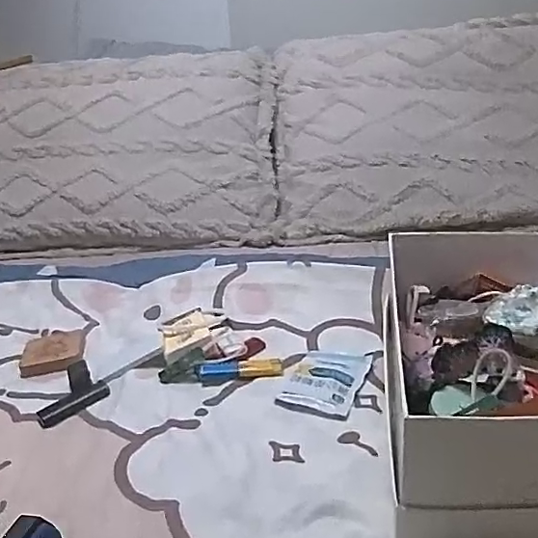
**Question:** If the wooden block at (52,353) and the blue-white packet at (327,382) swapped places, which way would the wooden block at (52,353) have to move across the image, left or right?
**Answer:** right

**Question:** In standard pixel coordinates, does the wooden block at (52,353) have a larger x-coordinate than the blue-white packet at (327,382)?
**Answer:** no

